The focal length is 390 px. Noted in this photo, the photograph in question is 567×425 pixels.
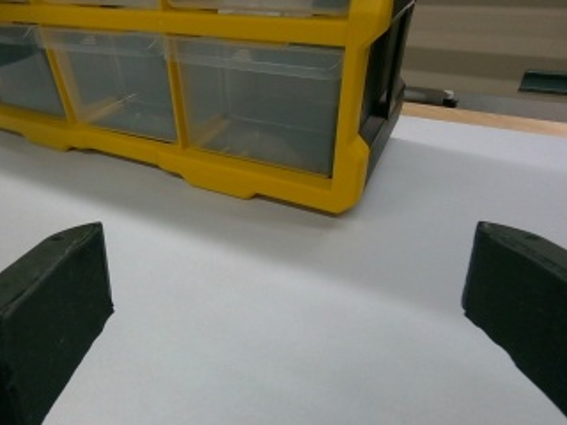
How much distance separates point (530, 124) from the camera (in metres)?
0.43

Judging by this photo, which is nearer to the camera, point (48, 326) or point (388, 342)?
point (48, 326)

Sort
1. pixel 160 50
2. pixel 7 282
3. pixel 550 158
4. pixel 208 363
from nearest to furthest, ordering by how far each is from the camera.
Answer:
pixel 7 282 < pixel 208 363 < pixel 160 50 < pixel 550 158

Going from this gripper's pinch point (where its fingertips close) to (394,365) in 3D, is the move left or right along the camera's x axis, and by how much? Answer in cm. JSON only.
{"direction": "right", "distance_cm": 4.8}

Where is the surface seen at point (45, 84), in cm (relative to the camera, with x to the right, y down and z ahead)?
(-20.8, -11.3, 31.9)

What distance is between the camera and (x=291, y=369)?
0.17m

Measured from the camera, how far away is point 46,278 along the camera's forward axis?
0.07 metres

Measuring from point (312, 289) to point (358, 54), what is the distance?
124 mm

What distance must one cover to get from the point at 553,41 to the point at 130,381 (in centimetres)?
137.4

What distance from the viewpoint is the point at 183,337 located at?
18.0 cm

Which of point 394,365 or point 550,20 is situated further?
point 550,20

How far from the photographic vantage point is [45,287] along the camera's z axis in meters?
0.07

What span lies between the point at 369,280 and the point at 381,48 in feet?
0.44

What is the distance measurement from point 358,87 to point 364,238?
89mm

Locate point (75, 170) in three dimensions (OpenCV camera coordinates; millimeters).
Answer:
(-174, -35, 309)

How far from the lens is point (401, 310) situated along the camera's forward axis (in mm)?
197

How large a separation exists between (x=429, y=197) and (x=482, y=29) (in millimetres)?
1137

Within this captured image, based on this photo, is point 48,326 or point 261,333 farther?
point 261,333

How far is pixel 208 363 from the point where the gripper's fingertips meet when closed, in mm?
90

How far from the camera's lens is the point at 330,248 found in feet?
0.77

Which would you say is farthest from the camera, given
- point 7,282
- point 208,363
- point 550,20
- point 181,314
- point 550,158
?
point 550,20

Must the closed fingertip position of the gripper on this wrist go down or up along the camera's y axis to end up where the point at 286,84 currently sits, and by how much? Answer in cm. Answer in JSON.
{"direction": "up", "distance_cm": 8.3}

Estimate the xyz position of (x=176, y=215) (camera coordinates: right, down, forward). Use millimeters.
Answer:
(-74, 2, 260)

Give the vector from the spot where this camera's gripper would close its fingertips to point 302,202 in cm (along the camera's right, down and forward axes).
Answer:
(1.2, -1.3, 14.4)

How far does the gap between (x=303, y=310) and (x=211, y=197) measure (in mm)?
120

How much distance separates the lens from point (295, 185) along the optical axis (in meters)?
0.25

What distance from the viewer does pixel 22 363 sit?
61 millimetres
